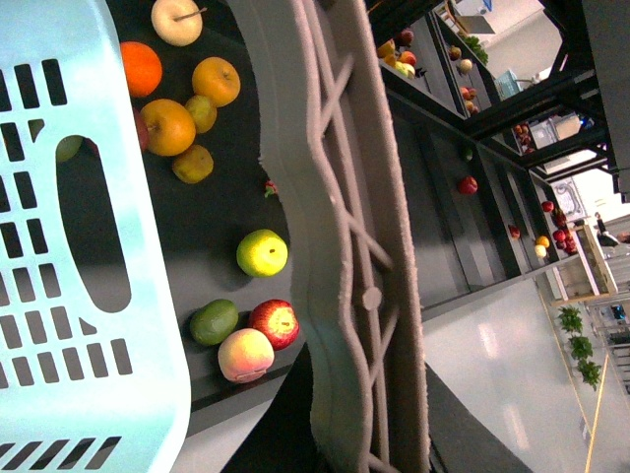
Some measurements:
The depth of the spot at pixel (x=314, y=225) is 6.8 cm.
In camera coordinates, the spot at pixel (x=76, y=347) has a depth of 24.4 cm.
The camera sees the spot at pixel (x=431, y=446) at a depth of 6.5 cm.
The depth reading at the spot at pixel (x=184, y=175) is 59.9 cm.
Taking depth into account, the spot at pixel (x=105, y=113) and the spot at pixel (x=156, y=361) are 14.4 cm apart.
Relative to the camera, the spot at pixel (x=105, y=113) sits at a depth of 21.8 cm.
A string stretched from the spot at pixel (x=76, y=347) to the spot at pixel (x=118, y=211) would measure 9.4 cm.
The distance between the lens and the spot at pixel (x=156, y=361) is 23.0 cm.
